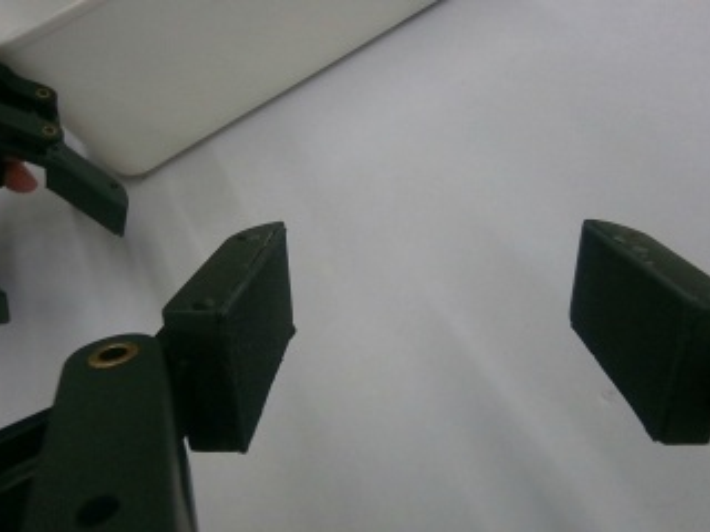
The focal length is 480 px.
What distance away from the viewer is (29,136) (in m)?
0.208

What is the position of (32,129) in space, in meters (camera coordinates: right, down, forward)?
(-0.132, -0.056, 0.210)

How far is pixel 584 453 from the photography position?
5.98 inches

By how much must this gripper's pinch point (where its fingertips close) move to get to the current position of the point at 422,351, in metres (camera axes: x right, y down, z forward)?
(0.008, 0.025, 0.078)

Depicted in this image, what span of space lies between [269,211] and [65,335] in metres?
0.119

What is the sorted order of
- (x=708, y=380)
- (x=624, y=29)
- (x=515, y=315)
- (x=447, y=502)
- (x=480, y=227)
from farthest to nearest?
1. (x=624, y=29)
2. (x=480, y=227)
3. (x=515, y=315)
4. (x=447, y=502)
5. (x=708, y=380)

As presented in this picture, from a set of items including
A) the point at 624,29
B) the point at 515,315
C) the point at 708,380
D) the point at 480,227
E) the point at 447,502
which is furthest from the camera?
the point at 624,29

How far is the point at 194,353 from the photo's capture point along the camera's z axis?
0.076m

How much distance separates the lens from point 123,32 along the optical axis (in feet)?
0.776

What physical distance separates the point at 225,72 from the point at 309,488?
221mm

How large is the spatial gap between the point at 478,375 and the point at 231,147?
7.98 inches

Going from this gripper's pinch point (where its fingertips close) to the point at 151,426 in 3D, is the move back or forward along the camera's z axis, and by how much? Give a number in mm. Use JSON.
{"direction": "back", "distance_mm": 51}

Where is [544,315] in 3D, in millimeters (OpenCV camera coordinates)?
(74, 19, 181)

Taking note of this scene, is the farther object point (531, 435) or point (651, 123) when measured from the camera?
point (651, 123)

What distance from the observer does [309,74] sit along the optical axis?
0.303 metres

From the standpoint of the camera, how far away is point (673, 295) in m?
0.072

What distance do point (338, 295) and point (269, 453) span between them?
0.229 ft

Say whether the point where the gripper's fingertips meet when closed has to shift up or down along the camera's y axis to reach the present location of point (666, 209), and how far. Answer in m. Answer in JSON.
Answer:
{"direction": "up", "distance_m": 0.032}

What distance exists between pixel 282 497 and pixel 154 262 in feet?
0.477

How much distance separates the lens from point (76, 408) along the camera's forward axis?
6.4 centimetres

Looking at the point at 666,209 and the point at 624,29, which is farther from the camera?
the point at 624,29

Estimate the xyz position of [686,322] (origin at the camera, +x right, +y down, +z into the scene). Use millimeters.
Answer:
(51, 9, 69)

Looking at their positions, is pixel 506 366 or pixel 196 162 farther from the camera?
pixel 196 162

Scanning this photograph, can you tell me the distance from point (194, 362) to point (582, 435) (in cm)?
13.5

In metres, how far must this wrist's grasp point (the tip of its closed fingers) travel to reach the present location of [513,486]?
0.084

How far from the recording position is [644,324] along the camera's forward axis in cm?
7.9

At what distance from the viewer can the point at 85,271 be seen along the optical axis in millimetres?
276
